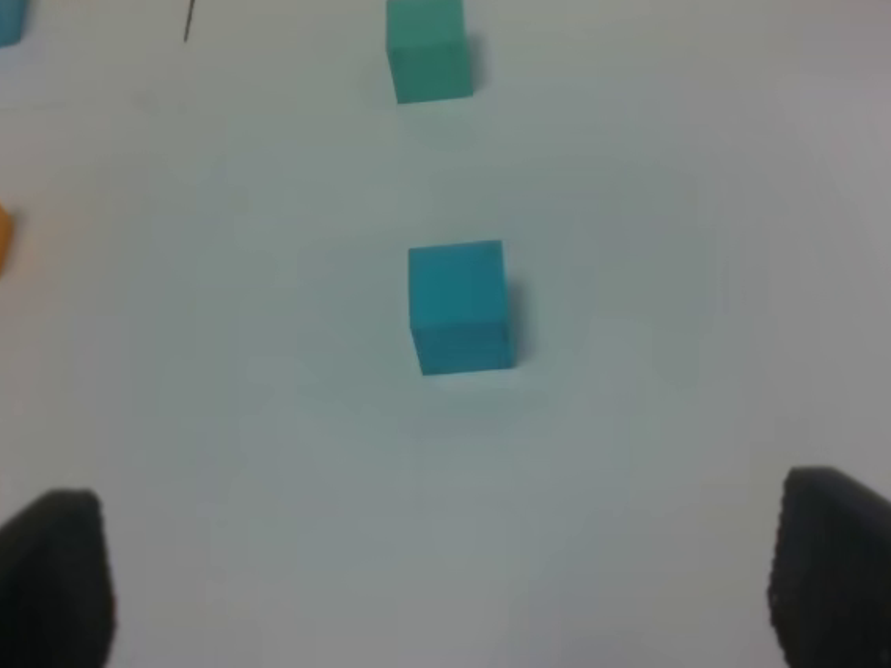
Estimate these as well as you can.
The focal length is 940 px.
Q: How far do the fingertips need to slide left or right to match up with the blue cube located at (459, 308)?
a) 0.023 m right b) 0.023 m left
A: a
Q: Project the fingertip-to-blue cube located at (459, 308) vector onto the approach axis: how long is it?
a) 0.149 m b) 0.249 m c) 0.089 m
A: b
